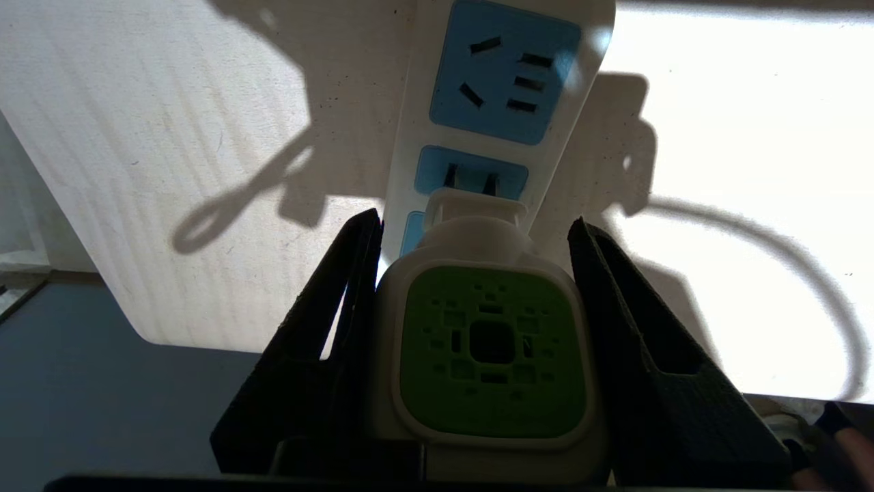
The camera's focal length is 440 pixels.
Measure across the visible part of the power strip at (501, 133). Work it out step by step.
Actual size ~ 5.1 cm
Endpoints: (400, 116), (564, 144)
Apparent size = sqrt((564 - 400)**2 + (144 - 116)**2) = 166 px
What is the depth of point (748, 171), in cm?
17.0
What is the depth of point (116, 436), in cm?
103.5
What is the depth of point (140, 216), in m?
0.206
